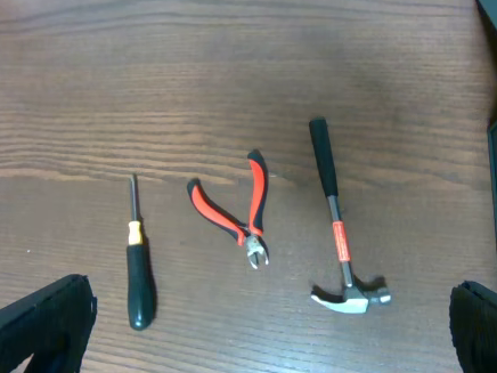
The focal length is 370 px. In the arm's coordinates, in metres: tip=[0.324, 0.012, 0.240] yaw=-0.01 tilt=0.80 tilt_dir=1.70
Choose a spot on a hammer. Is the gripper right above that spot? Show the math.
Hammer: at (356, 299)
Where the gripper would land: (311, 297)
Offset right in the picture: about 0.038 m
Offset up in the picture: about -0.002 m
Picture right, in the arm's axes = (cos(yaw), sin(yaw)) = (cos(-0.01), sin(-0.01)) = (1.000, -0.010)
Picture up, in the arm's axes = (-sin(yaw), cos(yaw)) = (0.010, 1.000)
Move = offset right * picture right + offset up * picture up = 0.038 * (1.000, -0.010) + (-0.002) * (0.010, 1.000) = (0.038, -0.002) m
Target = tip + move = (0.324, 0.012) + (0.038, -0.002) = (0.362, 0.010) m
Distance to move = sqrt(0.038^2 + (-0.002)^2) = 0.038 m
Lined up (within 0.02 m)? 0.038 >= 0.02, so no
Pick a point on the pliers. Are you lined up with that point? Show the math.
Pliers: at (246, 234)
Where the gripper would land: (311, 297)
Offset right in the picture: about -0.060 m
Offset up in the picture: about 0.055 m
Picture right, in the arm's axes = (cos(yaw), sin(yaw)) = (cos(-0.01), sin(-0.01)) = (1.000, -0.010)
Picture up, in the arm's axes = (-sin(yaw), cos(yaw)) = (0.010, 1.000)
Move = offset right * picture right + offset up * picture up = -0.060 * (1.000, -0.010) + 0.055 * (0.010, 1.000) = (-0.059, 0.056) m
Target = tip + move = (0.324, 0.012) + (-0.059, 0.056) = (0.265, 0.068) m
Distance to move = sqrt((-0.059)^2 + 0.056^2) = 0.081 m
Lined up (within 0.02 m)? 0.081 >= 0.02, so no
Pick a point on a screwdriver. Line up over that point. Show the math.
Screwdriver: at (140, 294)
Where the gripper would land: (311, 297)
Offset right in the picture: about -0.156 m
Offset up in the picture: about 0.000 m
Picture right, in the arm's axes = (cos(yaw), sin(yaw)) = (cos(-0.01), sin(-0.01)) = (1.000, -0.010)
Picture up, in the arm's axes = (-sin(yaw), cos(yaw)) = (0.010, 1.000)
Move = offset right * picture right + offset up * picture up = -0.156 * (1.000, -0.010) + 0.000 * (0.010, 1.000) = (-0.156, 0.002) m
Target = tip + move = (0.324, 0.012) + (-0.156, 0.002) = (0.168, 0.014) m
Distance to move = sqrt((-0.156)^2 + 0.002^2) = 0.156 m
Lined up before moving (within 0.02 m)? 0.156 >= 0.02, so no
